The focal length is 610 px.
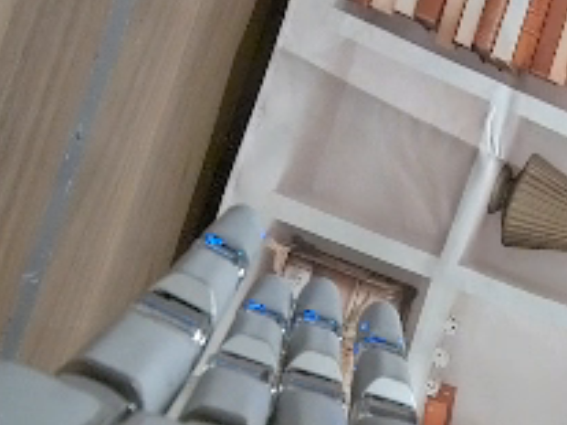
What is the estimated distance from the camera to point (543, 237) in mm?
494

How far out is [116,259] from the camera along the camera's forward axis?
1.286ft

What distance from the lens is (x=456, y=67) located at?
510mm

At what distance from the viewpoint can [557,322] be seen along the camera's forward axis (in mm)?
490

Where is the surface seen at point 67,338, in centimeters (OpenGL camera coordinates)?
(-11.0, -6.5, -35.5)

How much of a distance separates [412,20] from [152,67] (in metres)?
0.246

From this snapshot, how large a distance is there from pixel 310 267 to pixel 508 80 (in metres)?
0.223

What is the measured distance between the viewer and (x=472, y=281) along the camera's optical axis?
1.639 feet

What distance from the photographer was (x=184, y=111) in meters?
0.441

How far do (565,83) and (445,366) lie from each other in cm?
25.0

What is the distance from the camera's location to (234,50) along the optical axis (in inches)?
20.20

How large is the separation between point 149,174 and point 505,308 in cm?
29.8

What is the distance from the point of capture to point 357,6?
0.522 metres

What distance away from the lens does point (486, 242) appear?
0.500 meters

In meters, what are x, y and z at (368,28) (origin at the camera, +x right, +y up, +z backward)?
(0.073, 0.136, -0.515)

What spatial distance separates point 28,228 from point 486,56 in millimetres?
380

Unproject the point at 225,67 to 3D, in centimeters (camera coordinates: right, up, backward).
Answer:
(-3.7, 9.9, -50.6)

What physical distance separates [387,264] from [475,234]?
0.079m
